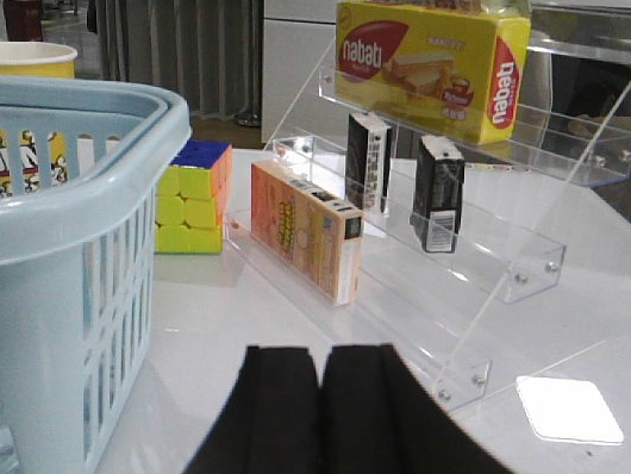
Along the camera's viewing axis, the point at x=124, y=193 is 9 in out.
The actual distance between the point at x=124, y=193 and the point at x=276, y=174 is close to 12 in.
Depth-wise, of the point at x=485, y=455 and the point at x=36, y=243, the nearer is the point at x=485, y=455.
From where the picture was taken, the point at x=131, y=395 is about 15 in away.
The point at x=495, y=411 has a depth from the camera of 16 in.
Relative to the camera, the point at x=276, y=174 is deeper than the point at x=127, y=128 by 6 in.
The point at x=131, y=395 and the point at x=495, y=411 sit about 10 in from each other.
The distance from the point at x=36, y=243 to the point at x=127, y=128 is 8 in.
